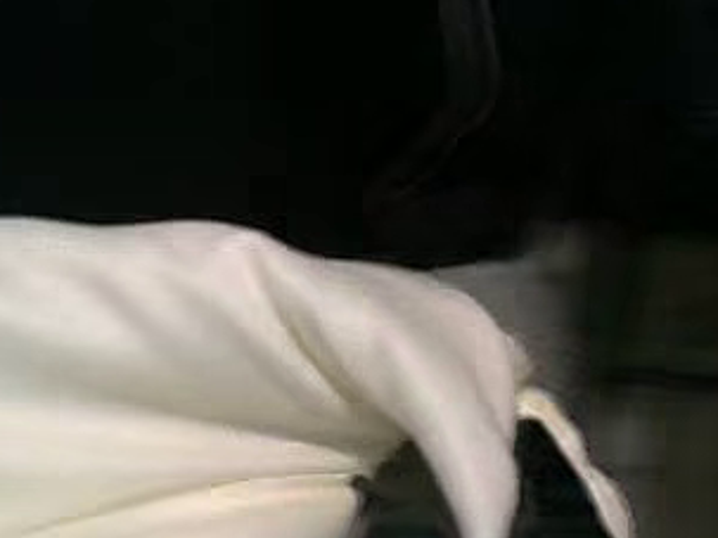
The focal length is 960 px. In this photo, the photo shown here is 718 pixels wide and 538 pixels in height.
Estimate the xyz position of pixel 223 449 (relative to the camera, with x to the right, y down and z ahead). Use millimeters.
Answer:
(-15, 20, 104)

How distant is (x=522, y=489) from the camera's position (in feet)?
0.267

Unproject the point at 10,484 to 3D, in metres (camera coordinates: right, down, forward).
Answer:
(-0.036, 0.022, 0.098)

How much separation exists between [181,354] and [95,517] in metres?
0.019

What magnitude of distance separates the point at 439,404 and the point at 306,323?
0.018 metres

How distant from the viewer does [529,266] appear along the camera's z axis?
0.918 m

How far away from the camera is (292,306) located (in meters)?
0.099

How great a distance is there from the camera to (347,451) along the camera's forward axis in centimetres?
10.4

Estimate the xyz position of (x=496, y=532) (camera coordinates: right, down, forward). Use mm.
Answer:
(11, 22, 79)

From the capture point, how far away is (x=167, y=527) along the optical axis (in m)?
0.099

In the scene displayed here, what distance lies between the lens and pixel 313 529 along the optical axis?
0.327 feet

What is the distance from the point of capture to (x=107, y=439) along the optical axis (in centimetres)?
10.1

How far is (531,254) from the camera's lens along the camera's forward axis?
0.919 meters

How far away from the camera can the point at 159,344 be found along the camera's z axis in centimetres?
10.0
